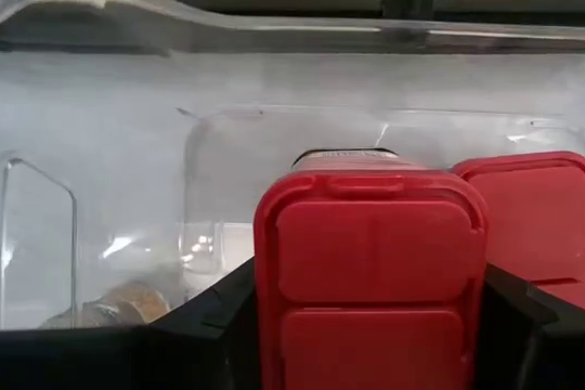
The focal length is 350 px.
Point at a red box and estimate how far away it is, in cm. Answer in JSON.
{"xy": [371, 225], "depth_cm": 7.0}
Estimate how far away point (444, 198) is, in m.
0.071
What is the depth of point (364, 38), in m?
0.188
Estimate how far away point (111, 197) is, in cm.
20.1
